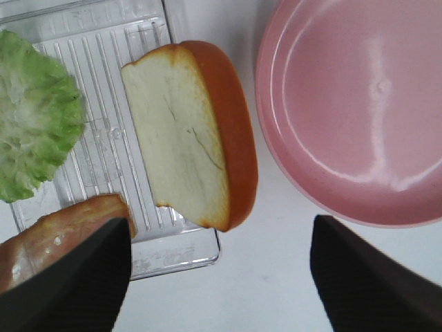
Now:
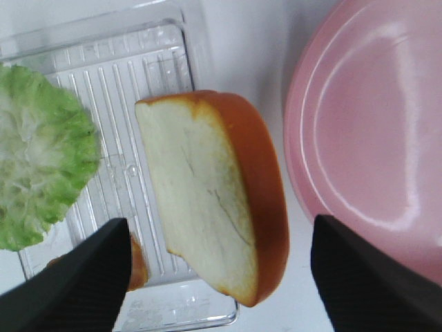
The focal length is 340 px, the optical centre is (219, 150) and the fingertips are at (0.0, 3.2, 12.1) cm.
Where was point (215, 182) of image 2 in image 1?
[192, 120]
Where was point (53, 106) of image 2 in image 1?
[40, 72]
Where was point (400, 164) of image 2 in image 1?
[362, 121]
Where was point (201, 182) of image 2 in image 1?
[181, 124]
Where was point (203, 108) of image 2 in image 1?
[179, 54]
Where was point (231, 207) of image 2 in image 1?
[205, 139]
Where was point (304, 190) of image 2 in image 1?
[277, 146]
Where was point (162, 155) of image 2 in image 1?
[148, 112]
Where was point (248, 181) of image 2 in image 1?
[218, 110]
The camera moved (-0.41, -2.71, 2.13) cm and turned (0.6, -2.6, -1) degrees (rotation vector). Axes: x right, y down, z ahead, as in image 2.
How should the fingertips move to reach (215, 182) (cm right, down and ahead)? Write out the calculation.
Same point in image 1: (192, 120)
Lens distortion: small
With the camera's turn undone = (192, 120) rotated by (-0.6, 2.6, 1) degrees = (208, 123)
Shift in y = 123 - 182 = -59 px
Pixels from centre = 123 - 150 = -27 px
Depth = (focal length * move down - pixels from centre * move ahead) / shift = (340 * (-2.71) - (-27) * 2.13) / (-59) = (-921.4 - (-57.51)) / (-59) = -863.89 / (-59) = 14.6 cm
Right of the camera = (x - centre x) * depth / focal length = (215 - 219) * 14.6 / 340 = -0.2 cm
Down from the camera = (y - centre y) * depth / focal length = (182 - 150) * 14.6 / 340 = 1.4 cm
Offset = (right, down, depth) - fingertips = (-0.2, 1.4, 14.6) - (0.0, 3.2, 12.1) = (-0.2, -1.8, 2.5) cm
Between the fingers? no
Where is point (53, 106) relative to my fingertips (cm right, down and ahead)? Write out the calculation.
Same point in image 1: (40, 72)
Lens distortion: small
With the camera's turn undone = (40, 72) rotated by (-0.6, 2.6, 1) degrees = (61, 75)
Shift in y = 75 - 106 = -31 px
Pixels from centre = 75 - 150 = -75 px
Depth = (focal length * move down - pixels from centre * move ahead) / shift = (340 * (-2.71) - (-75) * 2.13) / (-31) = (-921.4 - (-159.75)) / (-31) = -761.65 / (-31) = 24.6 cm
Right of the camera: about -11.8 cm
Down from the camera: about -3.1 cm
Offset = (right, down, depth) - fingertips = (-11.8, -3.1, 24.6) - (0.0, 3.2, 12.1) = (-11.8, -6.3, 12.5) cm
Between the fingers? no
